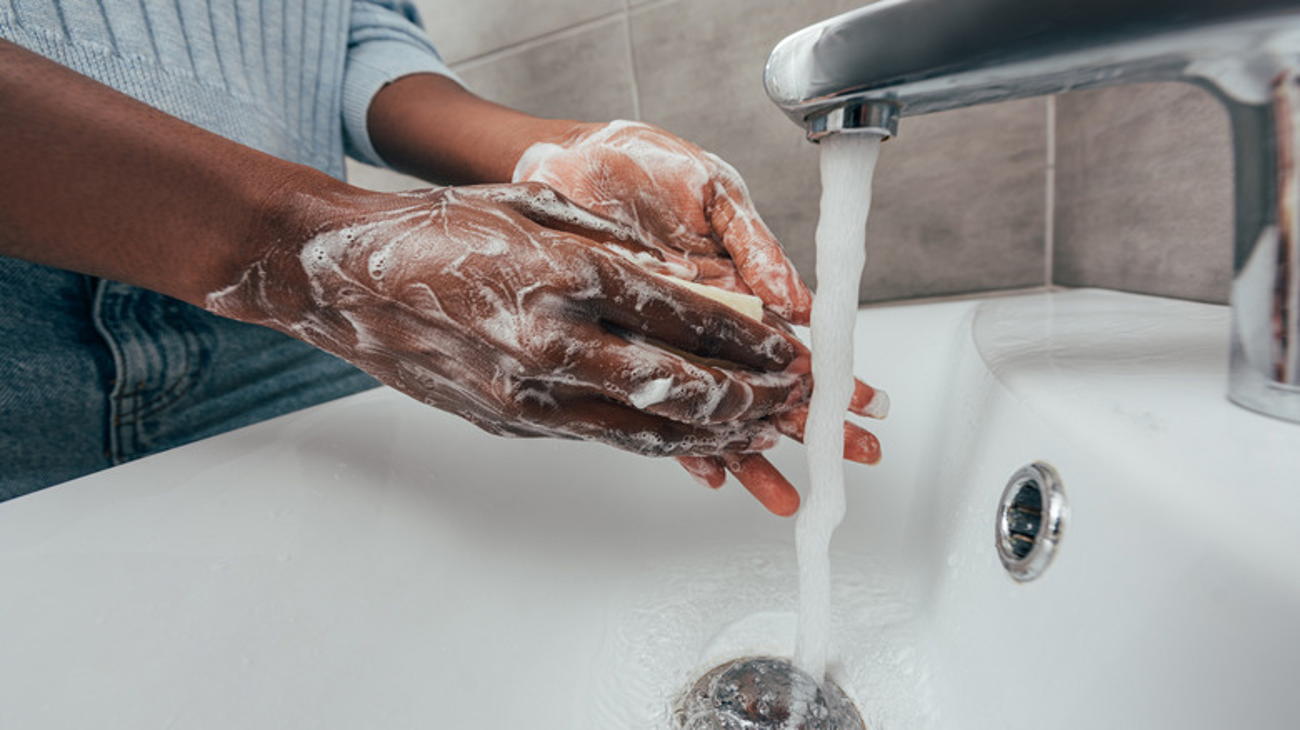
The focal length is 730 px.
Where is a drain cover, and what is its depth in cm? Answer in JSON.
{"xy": [1030, 520], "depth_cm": 17.7}
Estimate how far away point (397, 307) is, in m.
0.190
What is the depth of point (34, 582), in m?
0.157
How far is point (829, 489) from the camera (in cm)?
20.9
